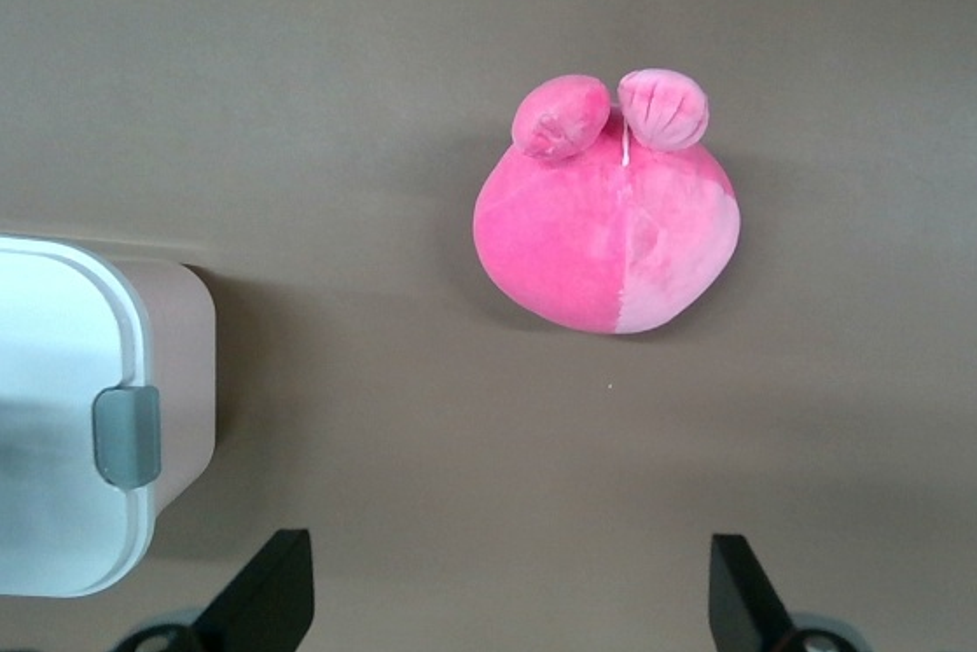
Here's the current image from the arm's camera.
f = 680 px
In 'from the camera, the toy is on the ___ of the lid', which option is incorrect, right or left? -> left
When adding a border on one side to centre the lid, which side is left without a border, left or right? -> right
